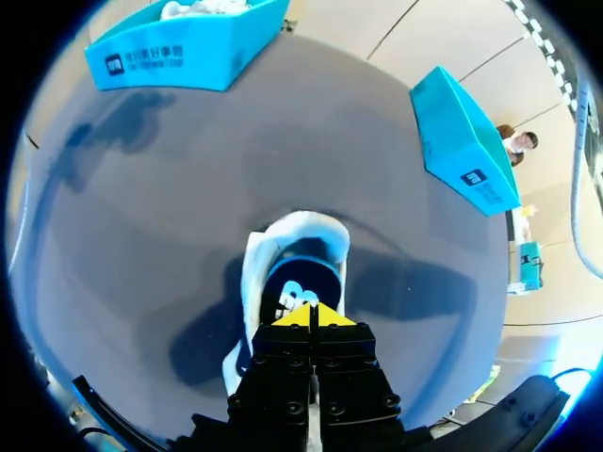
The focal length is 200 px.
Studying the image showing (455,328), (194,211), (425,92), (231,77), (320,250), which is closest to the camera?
(320,250)

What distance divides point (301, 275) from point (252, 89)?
306 millimetres

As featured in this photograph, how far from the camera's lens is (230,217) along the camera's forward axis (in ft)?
0.700

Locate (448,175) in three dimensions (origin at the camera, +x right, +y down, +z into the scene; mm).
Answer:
(294, -123, 351)

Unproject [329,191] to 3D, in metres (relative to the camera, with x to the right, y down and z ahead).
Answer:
(0.019, -0.054, 0.265)

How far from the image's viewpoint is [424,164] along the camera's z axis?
36.2cm

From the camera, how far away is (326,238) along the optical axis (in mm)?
126

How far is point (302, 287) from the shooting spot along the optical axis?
137 mm

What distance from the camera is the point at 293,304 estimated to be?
14.2 cm

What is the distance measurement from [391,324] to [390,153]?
29.5cm

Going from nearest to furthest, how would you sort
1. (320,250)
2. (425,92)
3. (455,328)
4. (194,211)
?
(320,250), (194,211), (455,328), (425,92)

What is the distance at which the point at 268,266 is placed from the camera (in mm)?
136

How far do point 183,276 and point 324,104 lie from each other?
13.31 inches

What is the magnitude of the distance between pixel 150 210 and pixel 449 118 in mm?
534

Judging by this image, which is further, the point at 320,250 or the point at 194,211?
the point at 194,211

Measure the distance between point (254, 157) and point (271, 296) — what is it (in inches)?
7.10

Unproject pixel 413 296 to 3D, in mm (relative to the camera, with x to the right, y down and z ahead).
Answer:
(162, 107, 288)

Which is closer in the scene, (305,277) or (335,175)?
(305,277)

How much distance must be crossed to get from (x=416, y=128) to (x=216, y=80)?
43.6cm

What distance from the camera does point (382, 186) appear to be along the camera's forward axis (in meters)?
0.301

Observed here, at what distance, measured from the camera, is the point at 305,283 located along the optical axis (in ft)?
0.444

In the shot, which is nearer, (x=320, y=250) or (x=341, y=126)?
(x=320, y=250)

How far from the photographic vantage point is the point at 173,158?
0.645 feet
